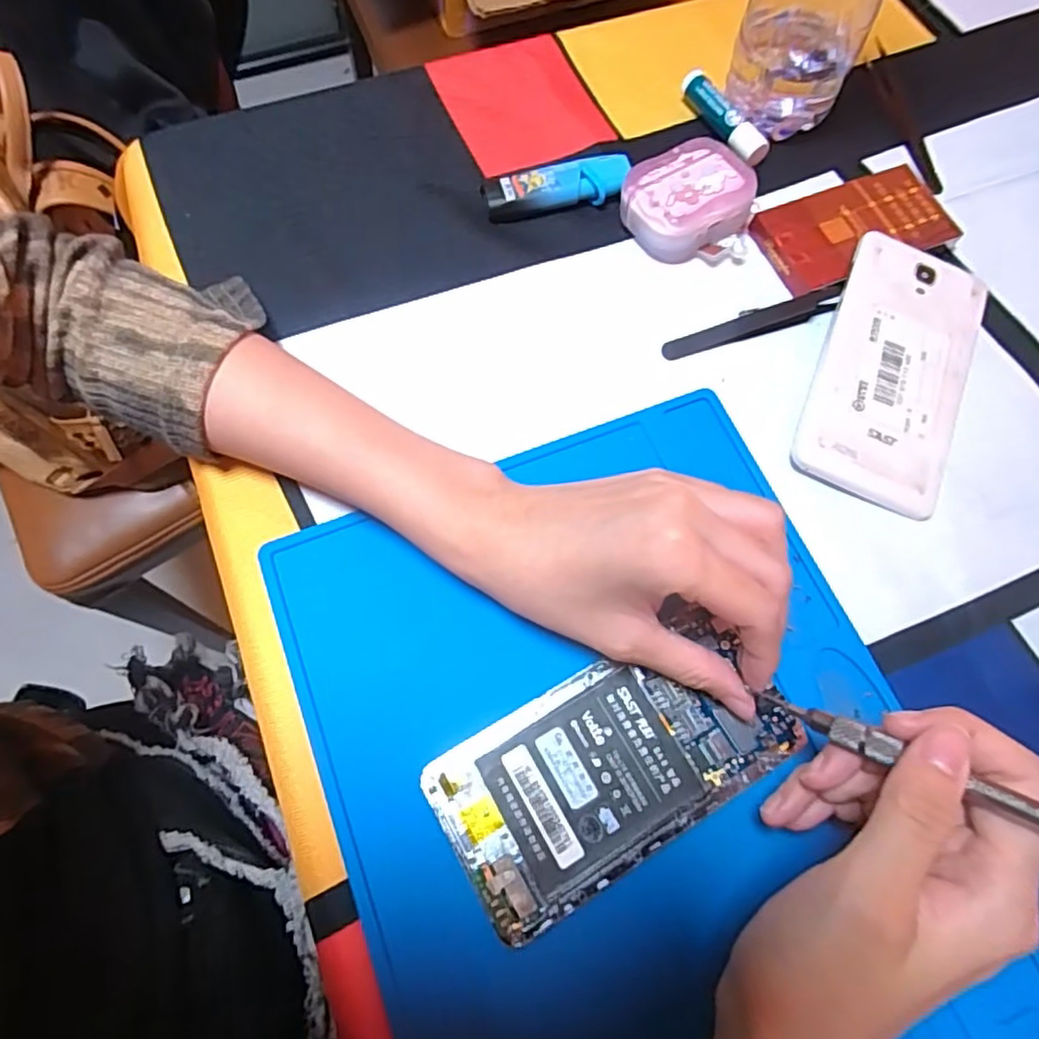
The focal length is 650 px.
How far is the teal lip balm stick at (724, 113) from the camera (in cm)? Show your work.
Edges: (684, 78), (763, 160)
Real size parallel to the image plane ≈ 6.7 cm
Apparent size = √((763 - 684)² + (160 - 78)²) = 114 px
Depth = focal length · real size / apparent size = 650 · 6.7 / 114 = 38.2 cm
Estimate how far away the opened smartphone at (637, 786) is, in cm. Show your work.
Edges: (490, 922), (792, 720)
Real size parallel to the image plane ≈ 14.3 cm
Apparent size = √((792 - 490)² + (922 - 720)²) = 363 px
Depth = focal length · real size / apparent size = 650 · 14.3 / 363 = 25.6 cm
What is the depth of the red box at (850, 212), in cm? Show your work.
Edges: (766, 258), (935, 198)
Real size parallel to the image plane ≈ 9.9 cm
Apparent size = √((935 - 766)² + (258 - 198)²) = 179 px
Depth = focal length · real size / apparent size = 650 · 9.9 / 179 = 35.9 cm
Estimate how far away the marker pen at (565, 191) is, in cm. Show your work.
Edges: (482, 193), (631, 167)
Real size parallel to the image plane ≈ 8.4 cm
Apparent size = √((631 - 482)² + (193 - 167)²) = 151 px
Depth = focal length · real size / apparent size = 650 · 8.4 / 151 = 36.2 cm
